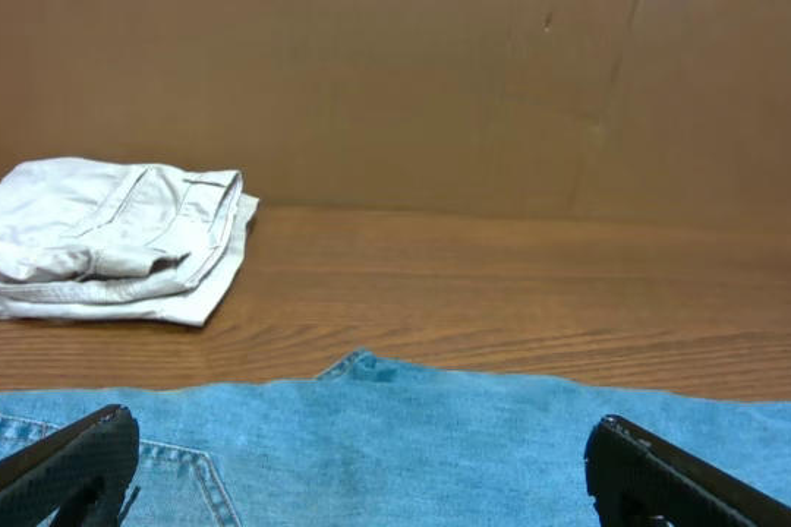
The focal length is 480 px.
To line the gripper up with the jeans at (391, 444), it should move 0.7 inches right and 6.4 inches down.
To center on the off-white cloth at (93, 240), the arm must translate left.
The along-axis distance from the fingertips to the off-white cloth at (93, 240) works out to 12.1 inches.
